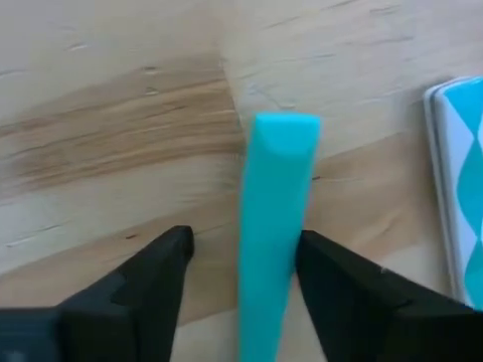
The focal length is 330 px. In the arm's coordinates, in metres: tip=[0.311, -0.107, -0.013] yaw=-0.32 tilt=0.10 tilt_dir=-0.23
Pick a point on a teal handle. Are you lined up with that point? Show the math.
Teal handle: pixel (273, 221)
Where the gripper would land: (240, 241)
Gap right in the image ≈ 0.008 m
Gap up in the image ≈ 0.010 m
Image right, in the arm's axes = (cos(yaw), sin(yaw)) = (cos(-0.32), sin(-0.32)) = (0.949, -0.315)
Image up, in the arm's axes = (-sin(yaw), cos(yaw)) = (0.315, 0.949)
Move = gap right * image right + gap up * image up = 0.008 * (0.949, -0.315) + 0.010 * (0.315, 0.949) = (0.011, 0.007) m
Target = tip + move = (0.311, -0.107) + (0.011, 0.007) = (0.322, -0.100) m
Length of the move = sqrt(0.011^2 + 0.007^2) = 0.013 m
Lined up (within 0.02 m)? 0.013 < 0.02, so yes
